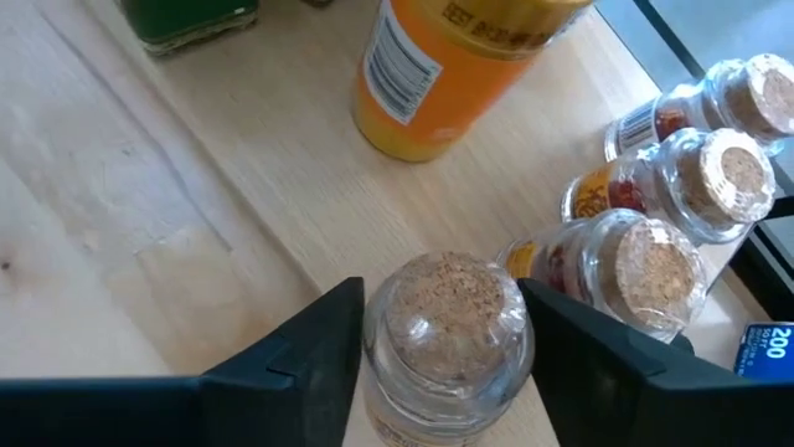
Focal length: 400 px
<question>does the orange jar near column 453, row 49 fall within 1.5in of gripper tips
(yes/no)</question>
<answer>no</answer>
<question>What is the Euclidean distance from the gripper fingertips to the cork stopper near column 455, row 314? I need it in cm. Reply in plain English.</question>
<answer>From the fingertips, the distance to the cork stopper near column 455, row 314 comes to 2.7cm.</answer>
